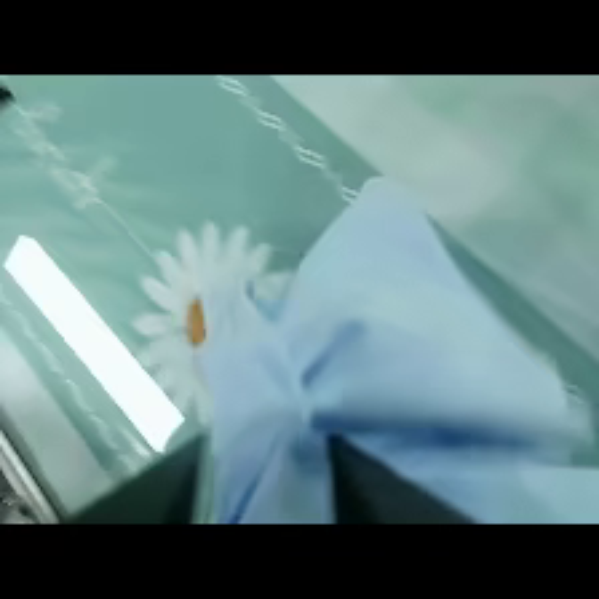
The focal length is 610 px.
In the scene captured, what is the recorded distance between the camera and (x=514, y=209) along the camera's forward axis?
30.3 cm

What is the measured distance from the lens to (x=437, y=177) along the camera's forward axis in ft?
1.054

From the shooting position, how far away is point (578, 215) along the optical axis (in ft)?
0.951

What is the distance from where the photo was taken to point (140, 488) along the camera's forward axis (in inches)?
5.84

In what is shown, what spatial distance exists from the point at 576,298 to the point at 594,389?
43 millimetres

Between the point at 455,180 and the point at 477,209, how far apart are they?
0.064 ft

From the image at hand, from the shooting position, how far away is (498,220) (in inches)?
12.07

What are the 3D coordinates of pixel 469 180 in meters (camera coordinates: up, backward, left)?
(0.078, -0.314, -0.107)

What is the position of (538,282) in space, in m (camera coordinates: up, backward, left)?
(0.025, -0.298, -0.135)

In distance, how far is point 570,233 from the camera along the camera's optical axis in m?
0.292

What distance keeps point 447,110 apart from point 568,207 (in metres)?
0.079

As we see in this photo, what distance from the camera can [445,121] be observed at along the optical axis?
320 millimetres

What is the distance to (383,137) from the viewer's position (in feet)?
1.099

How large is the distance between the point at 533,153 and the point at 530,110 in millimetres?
21

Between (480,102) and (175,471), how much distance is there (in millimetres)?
254

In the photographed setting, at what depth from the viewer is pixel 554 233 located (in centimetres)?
29.5

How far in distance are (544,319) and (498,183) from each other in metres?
0.072

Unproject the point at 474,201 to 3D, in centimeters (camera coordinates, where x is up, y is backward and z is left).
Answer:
(6.7, -31.2, -10.9)
